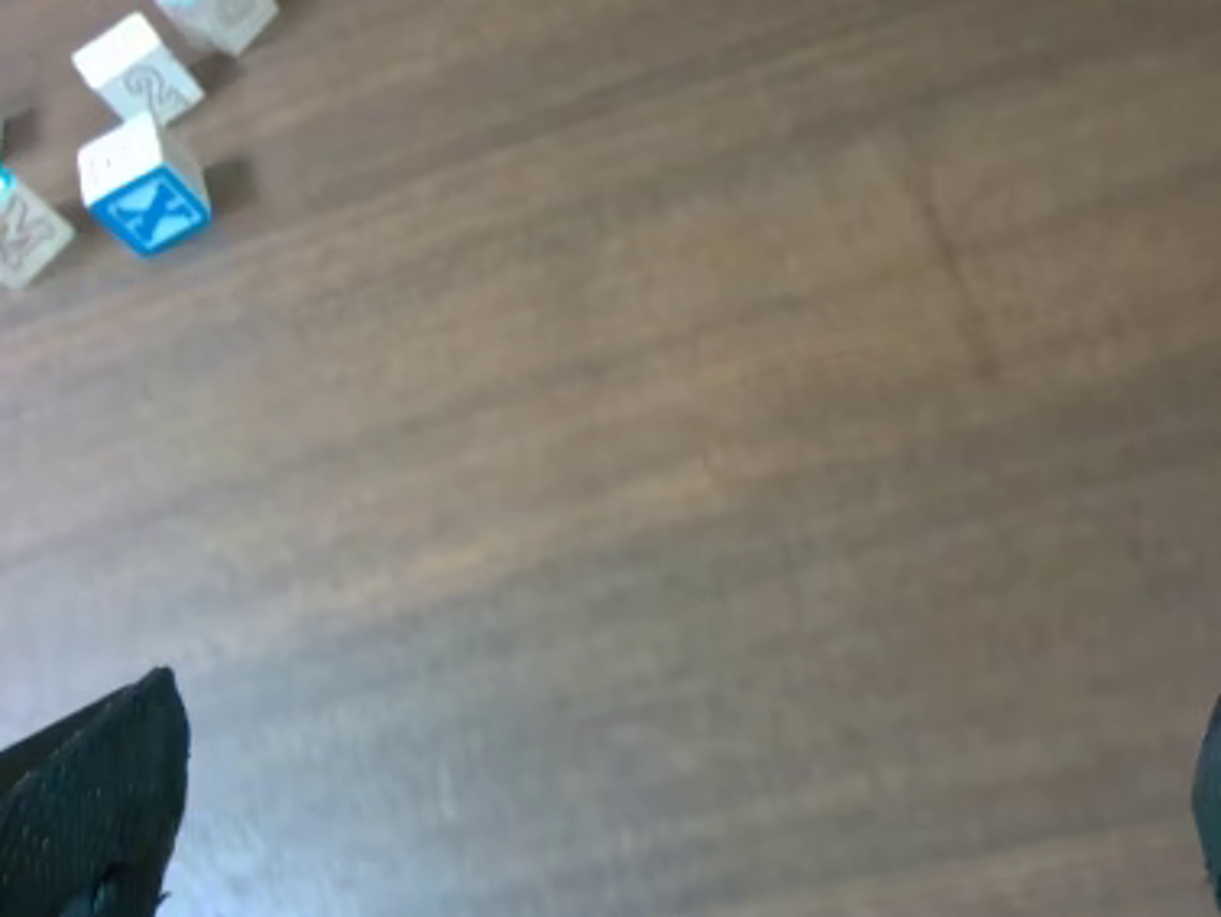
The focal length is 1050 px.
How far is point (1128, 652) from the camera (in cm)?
21.6
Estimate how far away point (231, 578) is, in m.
0.286
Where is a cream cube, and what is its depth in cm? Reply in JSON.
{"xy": [131, 69], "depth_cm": 39.3}
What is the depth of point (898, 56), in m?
0.325
